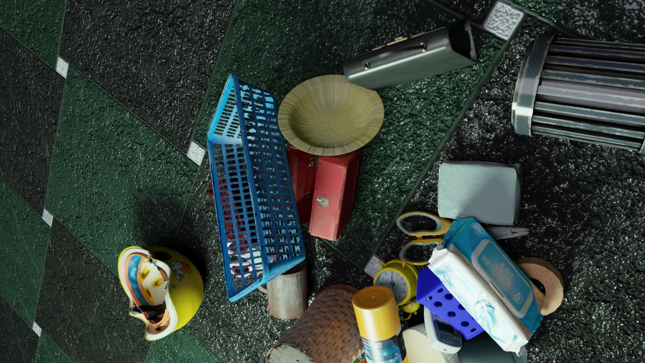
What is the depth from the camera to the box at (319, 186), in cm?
85.4
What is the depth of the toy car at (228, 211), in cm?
102.4
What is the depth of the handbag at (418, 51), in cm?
69.6
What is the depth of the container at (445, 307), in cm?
78.6
